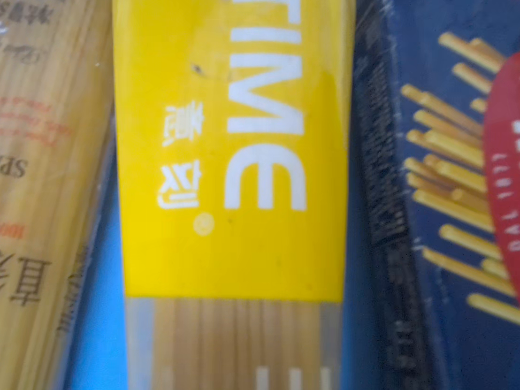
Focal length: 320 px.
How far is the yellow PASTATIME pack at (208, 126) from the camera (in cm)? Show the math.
Real span ≈ 5.0 cm
Opposite edges: (118, 126), (347, 126)
Apparent span = 347 - 118 = 229 px
Distance from the camera = focal length × real span / apparent span = 320 × 5.0 / 229 = 7.0 cm
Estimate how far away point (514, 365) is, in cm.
7.4
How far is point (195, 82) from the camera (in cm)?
6.6
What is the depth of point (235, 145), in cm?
6.2
